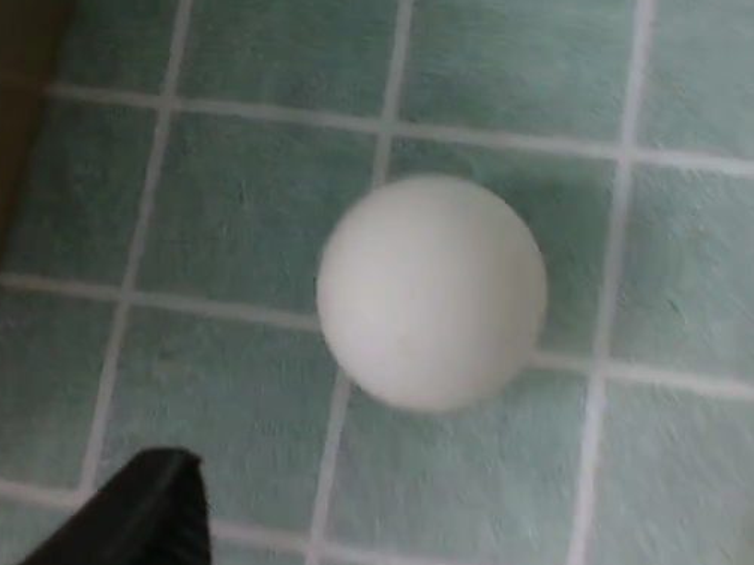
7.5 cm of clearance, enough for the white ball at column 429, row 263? Yes.
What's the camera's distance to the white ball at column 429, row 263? 22.4 cm.
